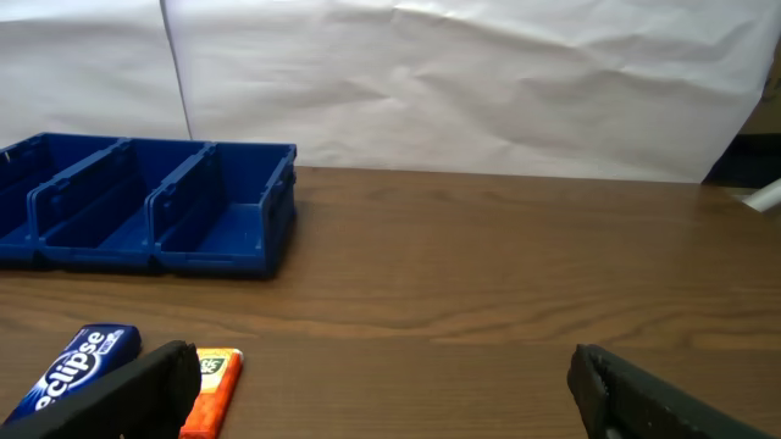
**How far does the tray at pixel (148, 201) sit to either side of the jaws? In cm, please.**
20.8 cm to the left

**In gripper-forward terms, how far away is the blue pack at pixel (79, 367) from the tips? In cm, please.**
7.3 cm

**How far is the orange box at pixel (214, 371) from the end effector fingertips? In cm, please.**
20.9 cm

**Looking down the gripper's axis, how far ahead of the tips is the tray at pixel (148, 201)? In cm, please.**
19.5 cm

